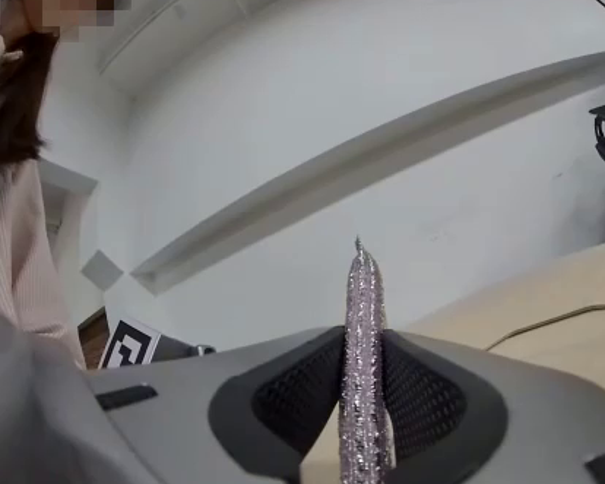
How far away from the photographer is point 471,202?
2.321ft

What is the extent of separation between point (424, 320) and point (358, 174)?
2.116 feet

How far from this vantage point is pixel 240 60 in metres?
1.152

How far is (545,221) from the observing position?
559 mm

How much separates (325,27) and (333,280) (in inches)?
55.44

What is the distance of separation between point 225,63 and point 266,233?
1180 mm

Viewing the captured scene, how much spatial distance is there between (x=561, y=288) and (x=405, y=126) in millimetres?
806

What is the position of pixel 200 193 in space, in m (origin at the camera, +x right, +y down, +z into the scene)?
(-0.496, -0.220, 1.056)

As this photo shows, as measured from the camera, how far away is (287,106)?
93.6cm

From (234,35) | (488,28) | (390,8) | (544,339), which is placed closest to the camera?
(544,339)

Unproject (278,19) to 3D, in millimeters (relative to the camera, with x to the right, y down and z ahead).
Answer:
(-273, -1500, 1122)

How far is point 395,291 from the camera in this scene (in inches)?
31.21

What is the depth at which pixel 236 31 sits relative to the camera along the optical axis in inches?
49.89

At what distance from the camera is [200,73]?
50.91 inches

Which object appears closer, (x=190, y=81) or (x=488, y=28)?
(x=488, y=28)

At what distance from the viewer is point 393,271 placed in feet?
2.648

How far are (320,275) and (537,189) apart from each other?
1022 millimetres

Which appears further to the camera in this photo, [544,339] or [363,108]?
[363,108]

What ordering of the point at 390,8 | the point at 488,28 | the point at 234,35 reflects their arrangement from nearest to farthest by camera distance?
the point at 488,28
the point at 390,8
the point at 234,35

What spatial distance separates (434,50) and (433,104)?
1.204 feet

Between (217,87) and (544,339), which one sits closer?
(544,339)

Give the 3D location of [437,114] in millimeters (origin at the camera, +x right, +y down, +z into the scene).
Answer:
(563, -552, 732)

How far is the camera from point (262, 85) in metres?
1.027
